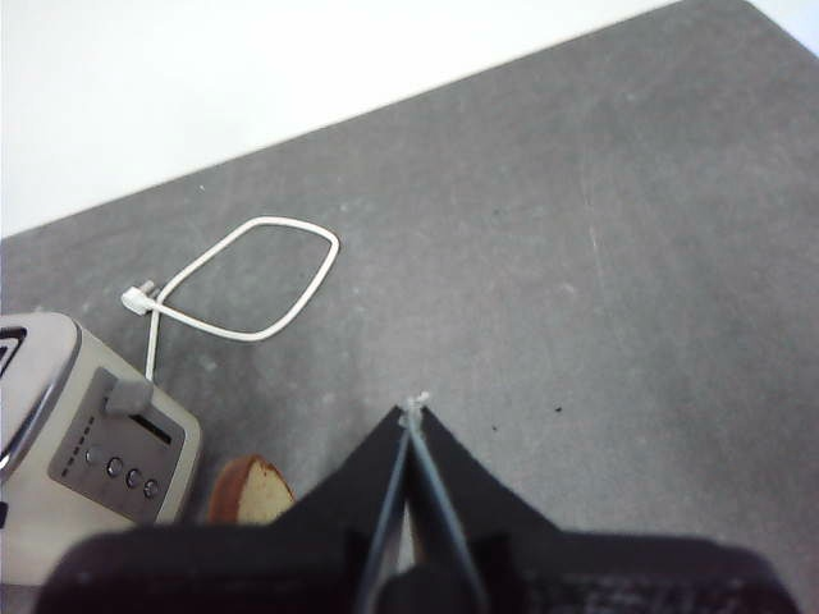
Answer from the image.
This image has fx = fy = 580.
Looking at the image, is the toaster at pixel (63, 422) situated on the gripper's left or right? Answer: left
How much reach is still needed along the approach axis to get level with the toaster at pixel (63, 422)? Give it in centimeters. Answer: 20.9 centimeters
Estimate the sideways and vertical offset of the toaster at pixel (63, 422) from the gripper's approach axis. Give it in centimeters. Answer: 23.1 centimeters left; 13.5 centimeters down
